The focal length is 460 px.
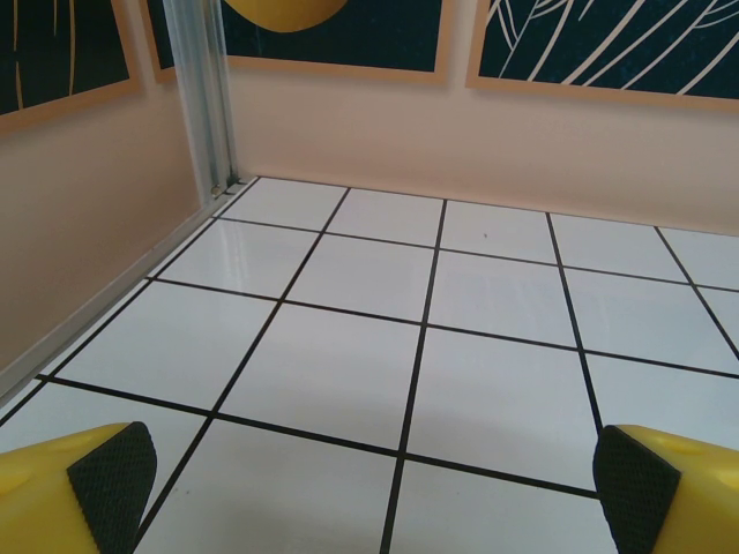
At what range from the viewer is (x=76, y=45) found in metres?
0.33

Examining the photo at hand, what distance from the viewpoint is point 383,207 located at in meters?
0.45

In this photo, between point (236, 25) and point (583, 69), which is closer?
point (583, 69)

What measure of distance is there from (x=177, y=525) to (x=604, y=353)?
25.4cm

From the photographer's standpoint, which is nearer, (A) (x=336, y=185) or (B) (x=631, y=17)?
(B) (x=631, y=17)

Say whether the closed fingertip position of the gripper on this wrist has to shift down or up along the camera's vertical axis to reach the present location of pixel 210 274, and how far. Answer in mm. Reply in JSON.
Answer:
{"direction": "up", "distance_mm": 38}

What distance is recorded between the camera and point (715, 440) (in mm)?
234

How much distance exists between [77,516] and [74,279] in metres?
0.32

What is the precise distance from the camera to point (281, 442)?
224 mm

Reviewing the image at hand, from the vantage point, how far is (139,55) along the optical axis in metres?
0.39

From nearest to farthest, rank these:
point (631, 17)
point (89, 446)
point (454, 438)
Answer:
point (89, 446), point (454, 438), point (631, 17)

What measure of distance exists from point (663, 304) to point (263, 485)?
0.30 m

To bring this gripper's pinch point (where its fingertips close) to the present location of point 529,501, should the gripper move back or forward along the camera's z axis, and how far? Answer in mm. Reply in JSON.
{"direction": "forward", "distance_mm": 110}

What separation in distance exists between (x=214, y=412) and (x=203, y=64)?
14.47 inches

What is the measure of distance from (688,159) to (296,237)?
0.37 metres

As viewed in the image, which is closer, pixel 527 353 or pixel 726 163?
pixel 527 353

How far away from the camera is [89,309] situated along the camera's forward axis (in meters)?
0.33

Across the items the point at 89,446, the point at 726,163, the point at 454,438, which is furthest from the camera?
the point at 726,163

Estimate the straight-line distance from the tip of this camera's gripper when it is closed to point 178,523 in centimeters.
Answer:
14.3

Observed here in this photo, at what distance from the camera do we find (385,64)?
0.44 m

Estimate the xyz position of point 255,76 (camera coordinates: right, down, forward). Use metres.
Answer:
(-0.116, -0.212, 0.474)

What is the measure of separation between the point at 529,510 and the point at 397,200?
31.8 centimetres

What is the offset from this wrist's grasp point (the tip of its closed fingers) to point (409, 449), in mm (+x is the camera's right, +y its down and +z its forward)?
(19, 49, 130)

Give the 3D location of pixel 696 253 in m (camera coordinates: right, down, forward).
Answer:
(0.286, -0.023, 0.392)

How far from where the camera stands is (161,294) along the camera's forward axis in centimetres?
31.8

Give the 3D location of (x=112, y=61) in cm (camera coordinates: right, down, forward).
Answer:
(-20.6, -17.7, 36.6)

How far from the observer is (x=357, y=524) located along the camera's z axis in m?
0.19
